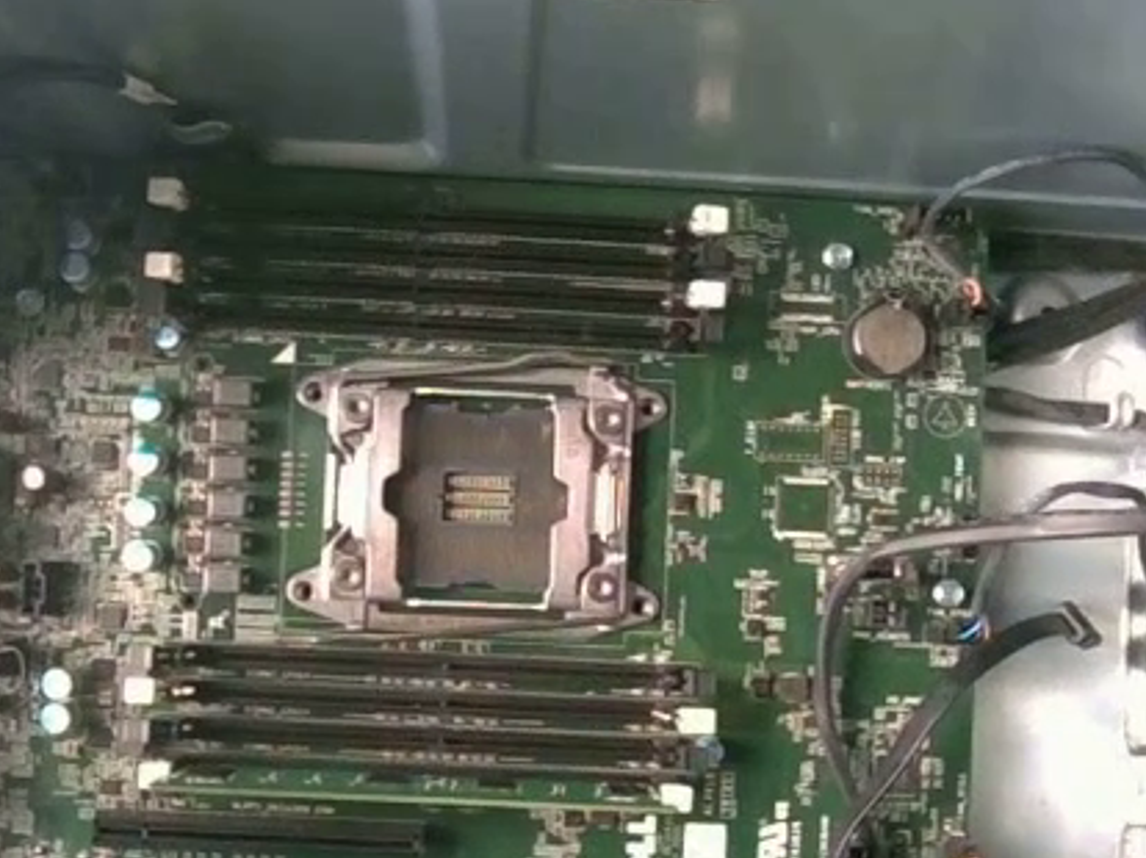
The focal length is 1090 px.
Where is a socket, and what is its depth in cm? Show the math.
Position in the image: (469, 496)
Edge pixels: (477, 369), (477, 624)
Span in the image = 624 - 369 = 255 px
Real span ≈ 7.2 cm
Depth = focal length × real span / span in the image = 1090 × 7.2 / 255 = 30.8 cm
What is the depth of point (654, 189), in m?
0.312
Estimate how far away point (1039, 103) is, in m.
0.251
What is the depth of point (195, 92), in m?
0.272
